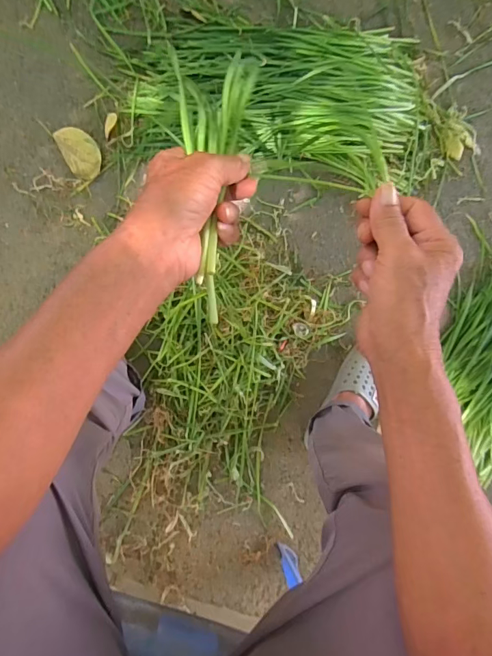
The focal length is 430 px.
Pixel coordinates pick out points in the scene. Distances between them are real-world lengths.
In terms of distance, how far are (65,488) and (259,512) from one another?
573 millimetres

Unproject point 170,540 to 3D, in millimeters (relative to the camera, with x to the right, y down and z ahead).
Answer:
(-141, 397, 801)

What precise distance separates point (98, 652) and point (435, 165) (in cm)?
93.0

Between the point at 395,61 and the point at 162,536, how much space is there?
990mm

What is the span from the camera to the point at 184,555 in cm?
80.8

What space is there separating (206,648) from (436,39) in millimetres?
1101

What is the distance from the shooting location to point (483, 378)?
31.61 inches

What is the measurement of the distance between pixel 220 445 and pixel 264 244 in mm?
387

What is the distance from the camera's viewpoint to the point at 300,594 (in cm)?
39.4

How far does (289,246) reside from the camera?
2.752 feet

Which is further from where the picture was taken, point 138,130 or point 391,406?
point 138,130

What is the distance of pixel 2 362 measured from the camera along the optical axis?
9.89 inches

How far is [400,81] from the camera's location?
2.600 feet

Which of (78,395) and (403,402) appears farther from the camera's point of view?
(403,402)

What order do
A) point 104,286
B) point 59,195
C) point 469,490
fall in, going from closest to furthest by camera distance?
point 104,286 → point 469,490 → point 59,195

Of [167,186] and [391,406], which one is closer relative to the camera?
[167,186]

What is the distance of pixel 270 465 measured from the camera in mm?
827

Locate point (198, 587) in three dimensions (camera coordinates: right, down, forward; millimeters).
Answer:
(-90, 490, 810)

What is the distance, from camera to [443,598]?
0.286 metres

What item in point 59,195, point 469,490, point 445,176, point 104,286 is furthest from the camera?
point 445,176

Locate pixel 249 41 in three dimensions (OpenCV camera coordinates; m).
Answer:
(0.005, -0.501, 0.748)

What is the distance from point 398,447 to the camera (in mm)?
315

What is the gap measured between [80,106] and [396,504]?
2.735 ft
